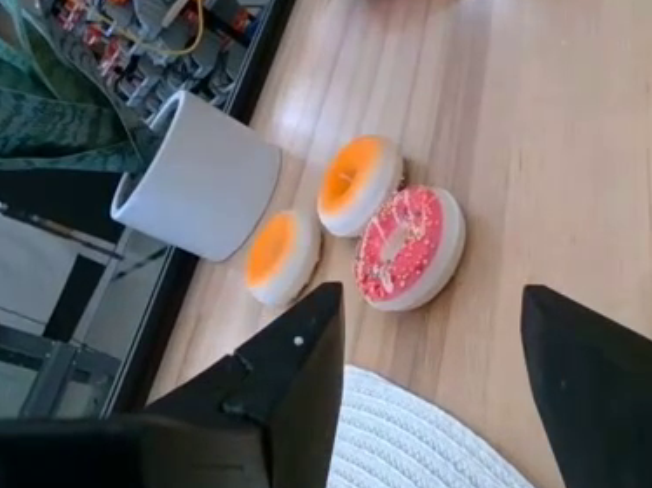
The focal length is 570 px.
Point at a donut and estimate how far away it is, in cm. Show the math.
Location: (412, 243)
Edges: (387, 310), (433, 188)
Apparent size = sqrt((433 - 387)^2 + (310 - 188)^2) = 130 px
Real size ≈ 4.6 cm
Depth = focal length * real size / apparent size = 570 * 4.6 / 130 = 20.2 cm
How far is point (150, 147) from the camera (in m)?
0.352
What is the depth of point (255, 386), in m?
0.067
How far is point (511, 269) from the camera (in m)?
0.179
